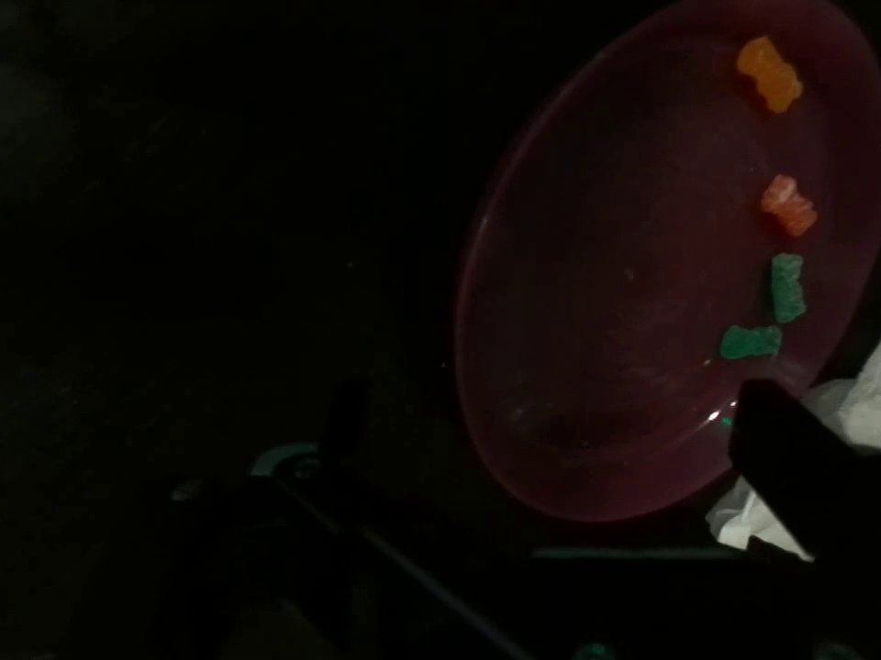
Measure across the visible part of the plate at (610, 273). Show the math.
Actual span ≈ 17.9 cm
Opposite edges: (485, 466), (861, 34)
Apparent span = √((861 - 485)² + (466 - 34)²) = 573 px
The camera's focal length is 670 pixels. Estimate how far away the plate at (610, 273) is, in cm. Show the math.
Depth = focal length · actual span / apparent span = 670 · 17.9 / 573 = 20.9 cm
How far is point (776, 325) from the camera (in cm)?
27.8
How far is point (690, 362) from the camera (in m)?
0.27
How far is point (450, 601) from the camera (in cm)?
7.9
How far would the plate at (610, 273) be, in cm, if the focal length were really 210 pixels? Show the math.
Depth = focal length · actual span / apparent span = 210 · 17.9 / 573 = 6.6 cm
